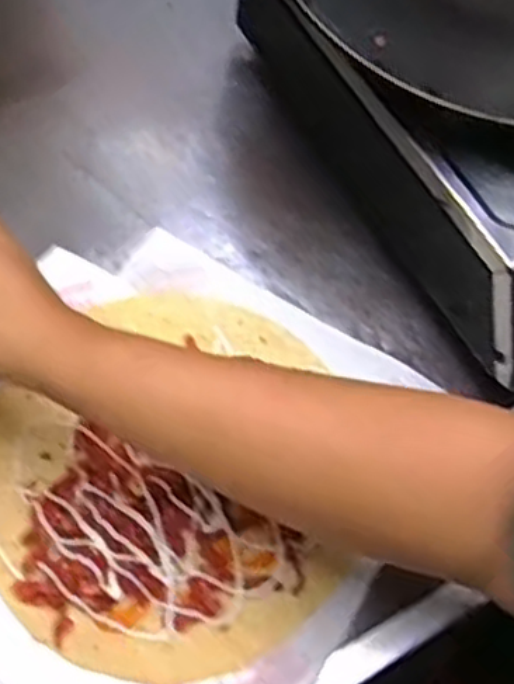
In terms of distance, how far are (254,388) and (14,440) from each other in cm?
19.0

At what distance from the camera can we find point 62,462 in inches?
21.99

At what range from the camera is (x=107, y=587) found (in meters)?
0.529

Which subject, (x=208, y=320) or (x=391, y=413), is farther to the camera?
(x=208, y=320)

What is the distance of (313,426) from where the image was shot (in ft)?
1.498

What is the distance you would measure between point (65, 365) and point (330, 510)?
0.155 metres

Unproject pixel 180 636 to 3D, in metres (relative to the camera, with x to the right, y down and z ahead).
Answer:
(-0.045, 0.170, 0.524)

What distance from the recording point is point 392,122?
58.6cm

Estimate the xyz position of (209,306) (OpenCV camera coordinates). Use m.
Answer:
(-0.033, -0.025, 0.626)

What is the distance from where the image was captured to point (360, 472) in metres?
0.455

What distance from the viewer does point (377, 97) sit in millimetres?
590

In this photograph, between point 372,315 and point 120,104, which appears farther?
point 120,104

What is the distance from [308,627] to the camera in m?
0.528

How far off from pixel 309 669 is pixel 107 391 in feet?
0.662

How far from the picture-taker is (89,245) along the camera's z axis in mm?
640

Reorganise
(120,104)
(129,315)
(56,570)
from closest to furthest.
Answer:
(56,570), (129,315), (120,104)

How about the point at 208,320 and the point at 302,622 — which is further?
the point at 208,320

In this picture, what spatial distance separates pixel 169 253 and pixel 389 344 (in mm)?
172

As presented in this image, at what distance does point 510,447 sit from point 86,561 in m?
0.254

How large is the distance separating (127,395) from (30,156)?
299mm

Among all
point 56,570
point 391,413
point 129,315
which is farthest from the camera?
point 129,315

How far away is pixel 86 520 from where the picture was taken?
0.541 meters

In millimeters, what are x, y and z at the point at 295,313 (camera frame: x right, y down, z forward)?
(27, -20, 635)
